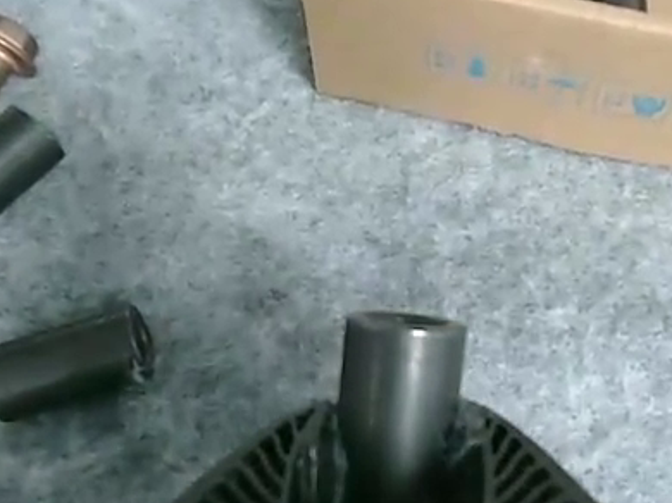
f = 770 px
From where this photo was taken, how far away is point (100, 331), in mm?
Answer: Somewhere near 182 mm.
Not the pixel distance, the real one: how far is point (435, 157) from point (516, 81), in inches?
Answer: Around 1.3 in, point to point.
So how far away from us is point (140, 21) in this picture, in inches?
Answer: I'd estimate 9.5 in.
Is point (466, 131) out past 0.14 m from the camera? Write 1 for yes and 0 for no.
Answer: 1
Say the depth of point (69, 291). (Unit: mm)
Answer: Close to 202 mm.
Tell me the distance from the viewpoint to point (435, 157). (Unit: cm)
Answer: Estimated at 21.5 cm.
